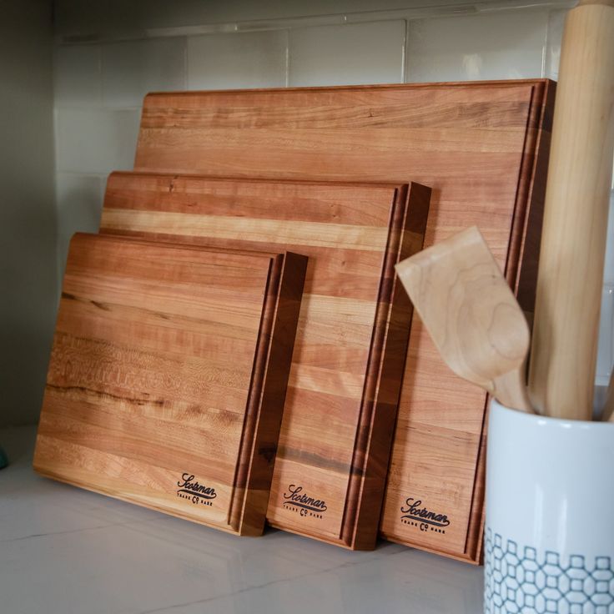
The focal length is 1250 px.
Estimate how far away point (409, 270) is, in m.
0.876
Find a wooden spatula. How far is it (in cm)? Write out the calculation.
Position in the image: (471, 314)
Edges: (433, 246), (523, 410)
Apparent size = √((523 - 433)² + (410 - 246)²) = 187 px
Actual size ≈ 13.0 cm
Distance from the camera = focal length × actual size / apparent size = 1250 × 13.0 / 187 = 86.9 cm
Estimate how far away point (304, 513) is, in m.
1.088
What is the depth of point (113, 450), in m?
1.173
